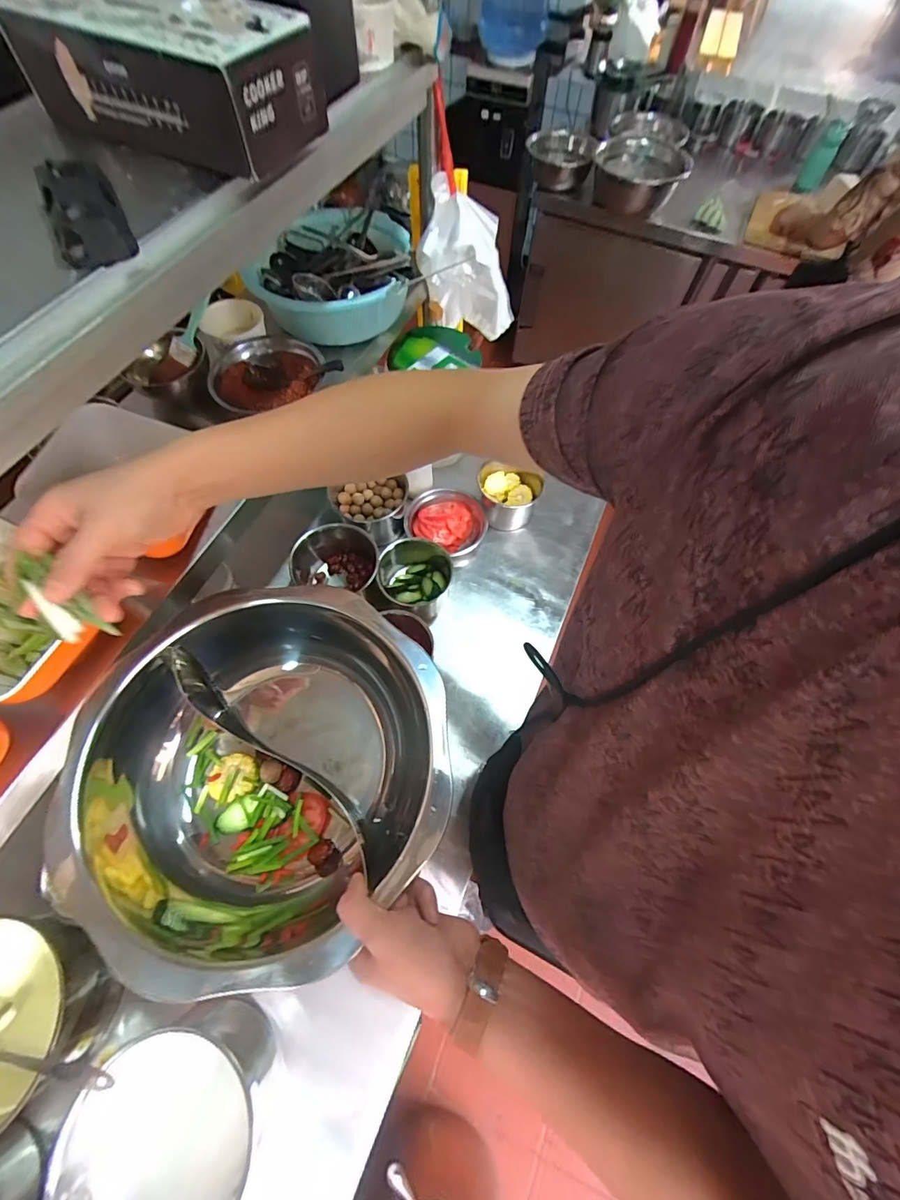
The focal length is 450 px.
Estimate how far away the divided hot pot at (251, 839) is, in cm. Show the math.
Endpoints: (245, 591), (245, 993)
Actual span ≈ 42.0 cm
Span in pixels = 993 − 591 = 402 px
Distance from the camera = focal length × actual span / span in pixels = 450 × 42.0 / 402 = 47.0 cm
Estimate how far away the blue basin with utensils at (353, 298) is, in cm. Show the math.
Endpoints: (241, 277), (408, 277)
Actual span ≈ 26.8 cm
Span in pixels = 408 − 241 = 167 px
Distance from the camera = focal length × actual span / span in pixels = 450 × 26.8 / 167 = 72.2 cm
